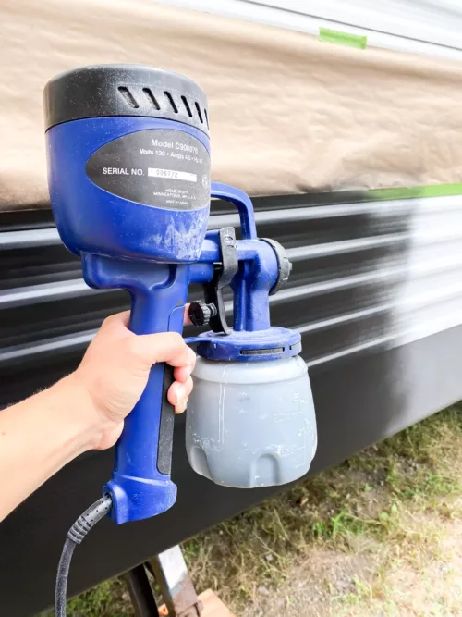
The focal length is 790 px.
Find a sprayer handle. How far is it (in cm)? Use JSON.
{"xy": [153, 407], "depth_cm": 56.4}
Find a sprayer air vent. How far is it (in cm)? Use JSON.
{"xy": [125, 95], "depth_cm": 49.7}
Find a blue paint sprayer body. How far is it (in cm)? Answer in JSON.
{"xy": [160, 257], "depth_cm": 52.0}
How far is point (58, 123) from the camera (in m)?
0.507
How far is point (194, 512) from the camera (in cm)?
79.0
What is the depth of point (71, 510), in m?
0.695
